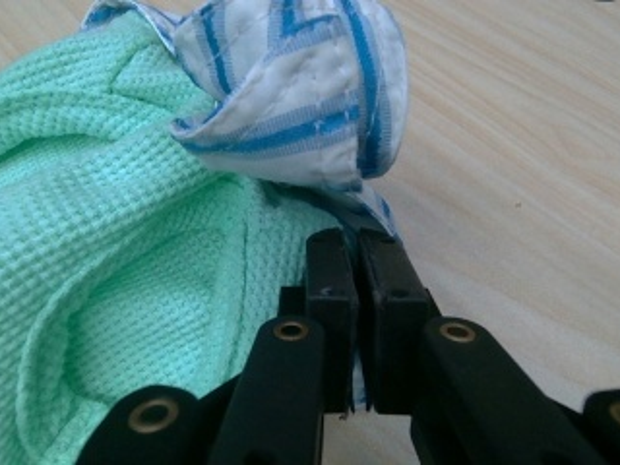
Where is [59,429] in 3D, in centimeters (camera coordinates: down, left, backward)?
(4.2, 5.3, -8.8)

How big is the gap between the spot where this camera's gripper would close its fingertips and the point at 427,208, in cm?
3.9

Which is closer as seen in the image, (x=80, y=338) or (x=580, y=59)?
(x=80, y=338)

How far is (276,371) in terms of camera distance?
61 mm

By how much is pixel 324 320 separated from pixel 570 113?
131mm

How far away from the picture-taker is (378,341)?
74mm

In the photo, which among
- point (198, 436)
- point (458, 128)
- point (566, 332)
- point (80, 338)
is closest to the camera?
point (198, 436)

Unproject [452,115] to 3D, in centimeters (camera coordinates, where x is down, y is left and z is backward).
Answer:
(-4.1, -5.0, -14.7)

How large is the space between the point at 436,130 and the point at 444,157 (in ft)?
0.036

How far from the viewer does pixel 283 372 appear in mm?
60

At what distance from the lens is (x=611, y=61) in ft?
0.522

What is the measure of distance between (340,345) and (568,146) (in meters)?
0.119

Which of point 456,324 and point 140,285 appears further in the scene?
point 140,285

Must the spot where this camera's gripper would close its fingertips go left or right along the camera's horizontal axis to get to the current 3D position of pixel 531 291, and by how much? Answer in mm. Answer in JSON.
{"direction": "right", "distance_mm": 57}

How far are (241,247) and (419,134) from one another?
7.9cm

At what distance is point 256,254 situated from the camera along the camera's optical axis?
0.097 meters

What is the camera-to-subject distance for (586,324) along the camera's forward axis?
0.395 feet

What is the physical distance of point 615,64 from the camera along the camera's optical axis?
159mm

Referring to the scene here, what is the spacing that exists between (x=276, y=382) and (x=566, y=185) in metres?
0.124

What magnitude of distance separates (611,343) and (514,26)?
0.399 ft

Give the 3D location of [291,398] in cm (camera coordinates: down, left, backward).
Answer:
(2.2, 0.2, -5.6)

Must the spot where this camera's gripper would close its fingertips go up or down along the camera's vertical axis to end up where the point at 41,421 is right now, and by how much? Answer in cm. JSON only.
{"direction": "down", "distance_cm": 3.1}

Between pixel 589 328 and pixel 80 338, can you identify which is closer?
pixel 80 338

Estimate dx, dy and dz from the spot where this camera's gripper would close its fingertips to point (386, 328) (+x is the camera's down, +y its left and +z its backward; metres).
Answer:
(0.008, -0.005, 0.040)

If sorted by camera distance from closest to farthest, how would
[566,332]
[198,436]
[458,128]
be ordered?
[198,436]
[566,332]
[458,128]

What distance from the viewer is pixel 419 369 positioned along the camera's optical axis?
2.85 inches

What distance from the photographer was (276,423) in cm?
5.2
